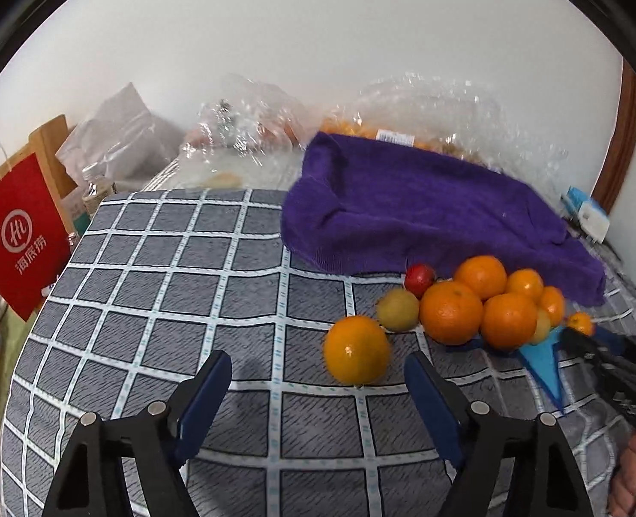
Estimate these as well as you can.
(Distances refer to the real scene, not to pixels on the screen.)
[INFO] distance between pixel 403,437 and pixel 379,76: 0.498 m.
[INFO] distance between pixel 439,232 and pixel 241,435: 0.165 m.
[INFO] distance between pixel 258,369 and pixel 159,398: 0.056 m.
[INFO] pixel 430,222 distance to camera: 0.231 m.
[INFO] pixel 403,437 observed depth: 0.099 m.
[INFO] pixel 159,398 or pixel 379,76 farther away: Pixel 379,76.
